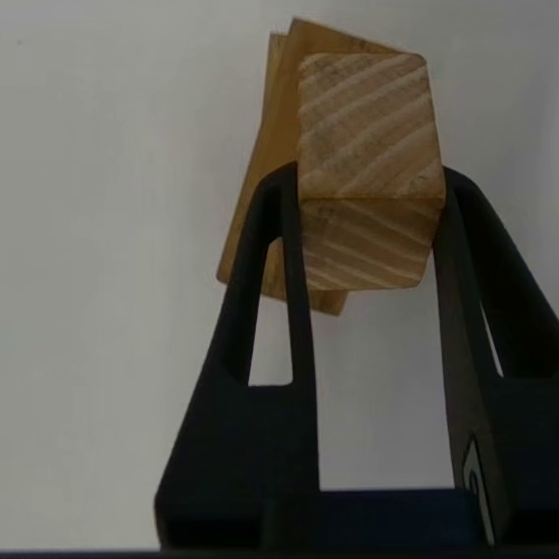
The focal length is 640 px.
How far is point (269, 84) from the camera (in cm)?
16.5
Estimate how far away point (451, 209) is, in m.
0.108
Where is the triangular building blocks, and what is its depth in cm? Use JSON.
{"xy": [368, 171], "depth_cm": 11.0}
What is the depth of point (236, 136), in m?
0.172
